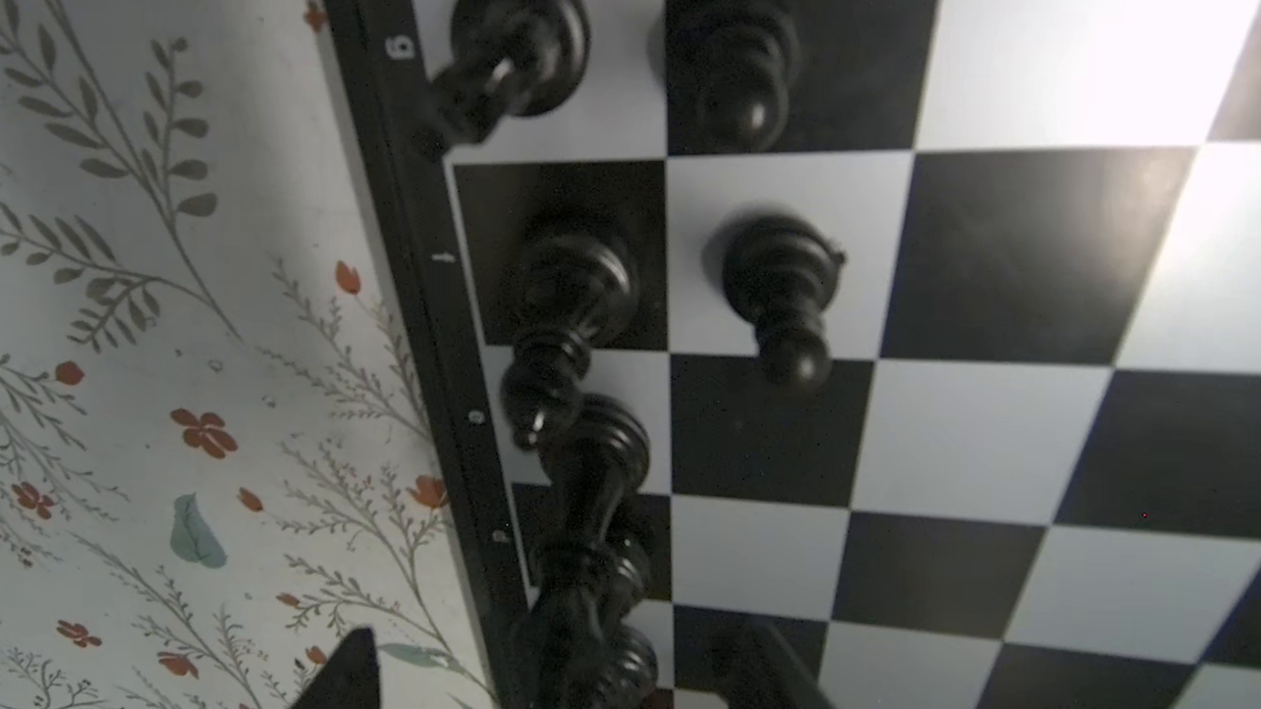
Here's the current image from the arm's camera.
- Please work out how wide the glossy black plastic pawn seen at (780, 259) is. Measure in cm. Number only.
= 1.3
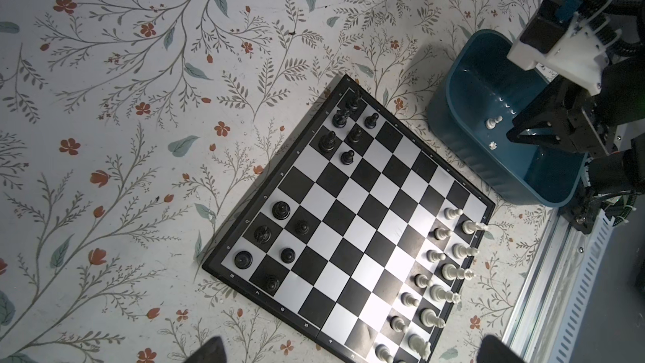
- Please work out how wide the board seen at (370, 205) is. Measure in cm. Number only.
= 28.2
